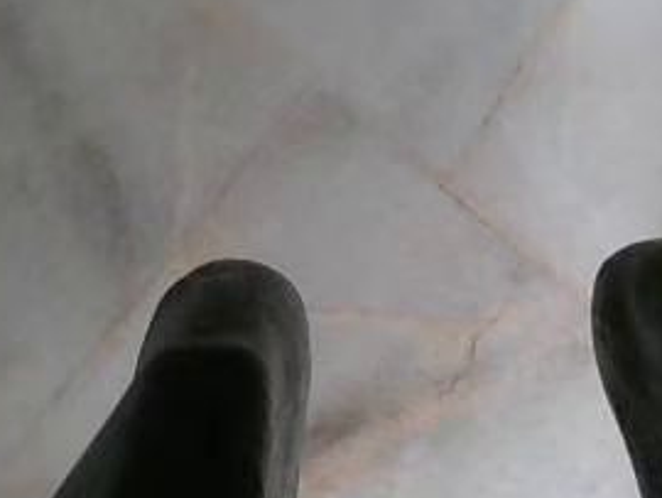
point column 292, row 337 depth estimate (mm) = 94
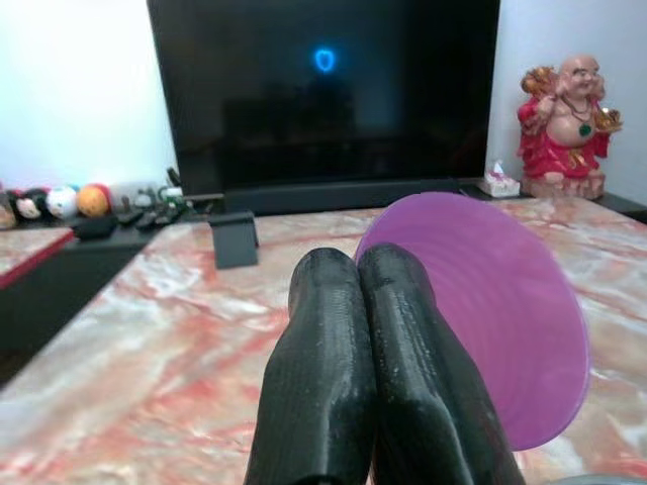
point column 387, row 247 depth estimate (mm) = 101
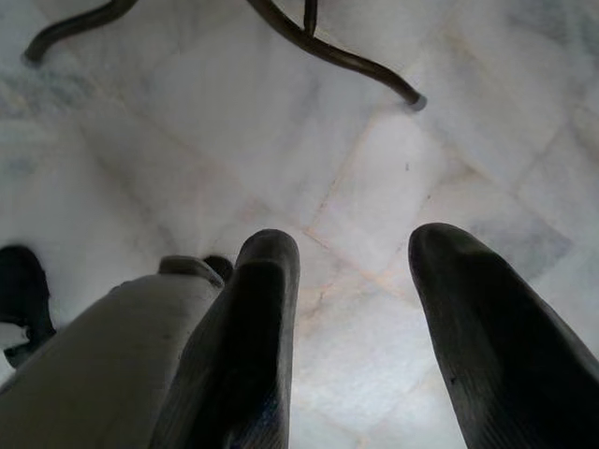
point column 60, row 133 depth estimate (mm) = 605
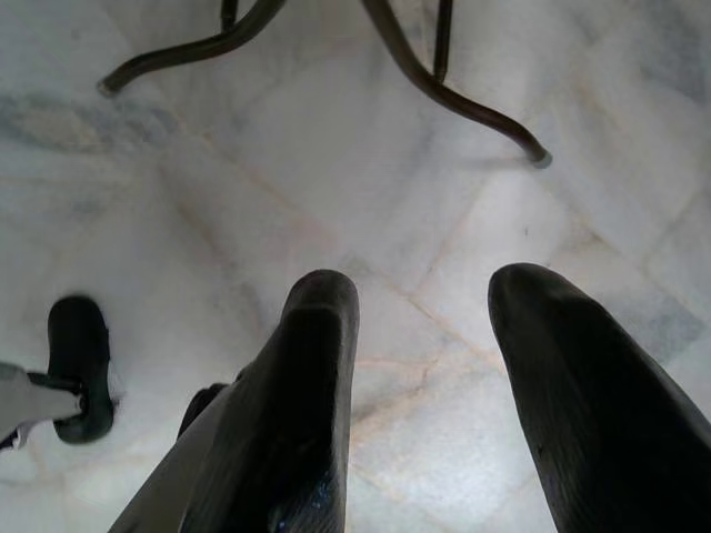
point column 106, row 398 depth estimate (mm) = 611
